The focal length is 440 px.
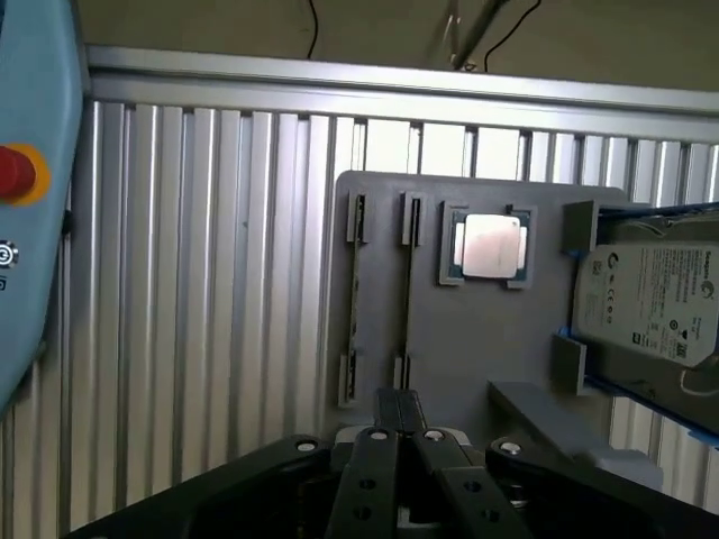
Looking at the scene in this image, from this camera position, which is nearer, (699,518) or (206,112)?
(699,518)

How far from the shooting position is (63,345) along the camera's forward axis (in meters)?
0.314

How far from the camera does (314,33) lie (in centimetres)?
111.3

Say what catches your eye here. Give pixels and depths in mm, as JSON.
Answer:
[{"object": "CPU", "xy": [489, 246], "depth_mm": 299}, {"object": "end clips", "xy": [410, 220], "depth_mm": 287}, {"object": "grey parts tray", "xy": [472, 337], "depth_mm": 316}, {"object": "ram", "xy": [355, 297], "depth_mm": 308}]

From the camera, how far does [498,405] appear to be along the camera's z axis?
321 mm

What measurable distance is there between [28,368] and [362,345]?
9.41 inches

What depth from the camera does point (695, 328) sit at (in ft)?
0.681

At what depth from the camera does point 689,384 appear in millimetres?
210

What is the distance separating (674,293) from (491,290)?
11.4cm

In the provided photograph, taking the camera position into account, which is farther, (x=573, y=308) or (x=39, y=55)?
(x=573, y=308)

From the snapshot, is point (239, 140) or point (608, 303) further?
point (239, 140)

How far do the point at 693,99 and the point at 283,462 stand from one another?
381mm

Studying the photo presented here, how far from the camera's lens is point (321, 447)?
0.102 meters

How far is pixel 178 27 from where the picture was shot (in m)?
1.105

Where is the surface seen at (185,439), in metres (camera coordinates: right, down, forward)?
(-0.125, 0.120, 0.319)

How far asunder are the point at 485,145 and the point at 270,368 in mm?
223

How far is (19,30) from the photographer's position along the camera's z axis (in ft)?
0.846

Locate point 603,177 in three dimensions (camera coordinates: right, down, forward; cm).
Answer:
(18.0, -7.1, 32.2)
